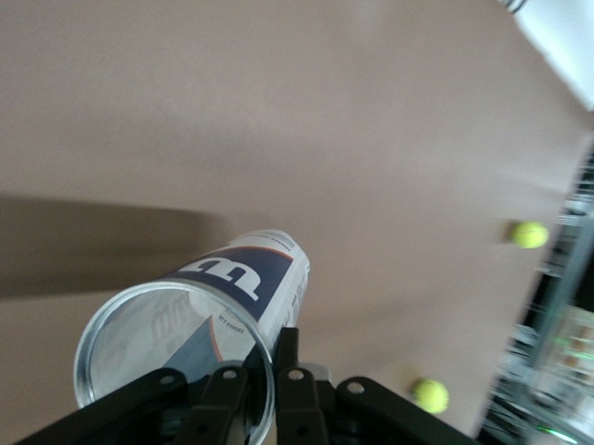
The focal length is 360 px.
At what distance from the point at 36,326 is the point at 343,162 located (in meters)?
0.350

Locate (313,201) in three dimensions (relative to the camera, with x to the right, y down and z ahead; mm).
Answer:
(16, -30, 436)

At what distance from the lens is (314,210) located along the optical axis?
442 mm

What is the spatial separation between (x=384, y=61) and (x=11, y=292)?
44.3 cm

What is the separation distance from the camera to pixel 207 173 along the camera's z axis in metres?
0.337

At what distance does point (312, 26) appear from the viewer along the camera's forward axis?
0.360 metres

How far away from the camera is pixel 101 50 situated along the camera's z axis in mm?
256

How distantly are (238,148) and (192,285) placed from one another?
0.234 m

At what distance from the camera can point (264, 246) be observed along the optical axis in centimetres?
20.6

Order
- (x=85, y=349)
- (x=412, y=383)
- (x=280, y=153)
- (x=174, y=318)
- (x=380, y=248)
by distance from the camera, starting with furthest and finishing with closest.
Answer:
1. (x=412, y=383)
2. (x=380, y=248)
3. (x=280, y=153)
4. (x=174, y=318)
5. (x=85, y=349)

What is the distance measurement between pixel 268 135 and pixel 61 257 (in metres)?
0.213

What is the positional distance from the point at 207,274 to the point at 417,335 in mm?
692

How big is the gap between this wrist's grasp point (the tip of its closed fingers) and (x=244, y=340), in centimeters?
4.2

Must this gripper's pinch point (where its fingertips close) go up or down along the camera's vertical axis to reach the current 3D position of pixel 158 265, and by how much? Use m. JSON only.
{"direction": "up", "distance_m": 0.026}

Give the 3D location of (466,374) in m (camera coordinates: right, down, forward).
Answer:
(0.488, 0.434, 1.047)

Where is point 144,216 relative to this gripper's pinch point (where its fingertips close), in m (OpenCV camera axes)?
(-0.125, -0.071, 0.148)

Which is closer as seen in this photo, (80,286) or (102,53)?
(102,53)

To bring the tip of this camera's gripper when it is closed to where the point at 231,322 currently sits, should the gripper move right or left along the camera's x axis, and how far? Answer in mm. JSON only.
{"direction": "left", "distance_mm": 29}

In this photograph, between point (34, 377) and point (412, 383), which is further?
point (412, 383)

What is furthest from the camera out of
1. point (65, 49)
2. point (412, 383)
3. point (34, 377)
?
point (412, 383)

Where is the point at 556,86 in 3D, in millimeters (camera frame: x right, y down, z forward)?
(587, -321, 817)

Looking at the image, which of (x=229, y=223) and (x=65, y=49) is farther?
(x=229, y=223)

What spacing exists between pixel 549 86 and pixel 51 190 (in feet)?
3.126

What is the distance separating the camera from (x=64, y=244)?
27.8 cm

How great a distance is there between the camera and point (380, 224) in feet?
1.776

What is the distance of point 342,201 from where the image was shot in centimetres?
47.0

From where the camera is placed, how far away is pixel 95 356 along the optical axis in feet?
0.498
